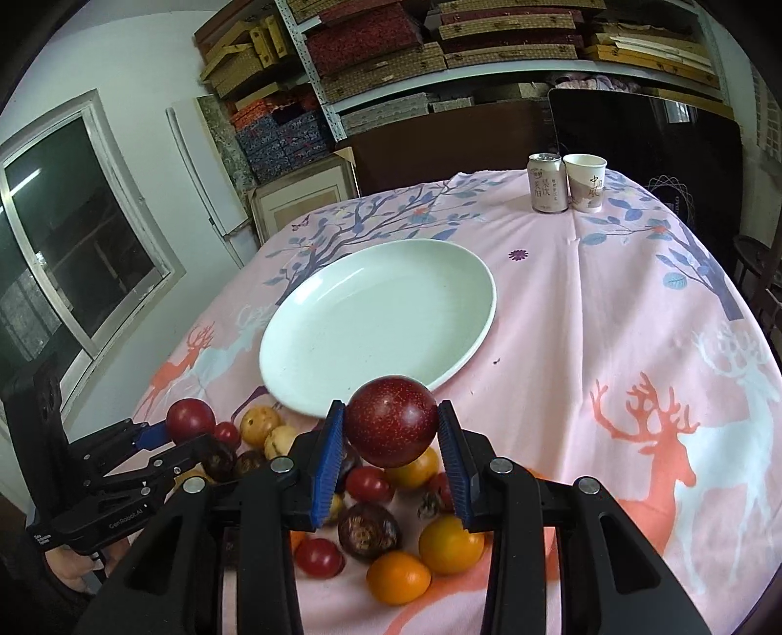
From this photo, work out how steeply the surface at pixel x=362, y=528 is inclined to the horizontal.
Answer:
about 15 degrees
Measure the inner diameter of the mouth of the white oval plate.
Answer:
about 24.3cm
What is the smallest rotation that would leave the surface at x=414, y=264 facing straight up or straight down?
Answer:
about 30 degrees
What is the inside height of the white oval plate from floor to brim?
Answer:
about 2.9cm
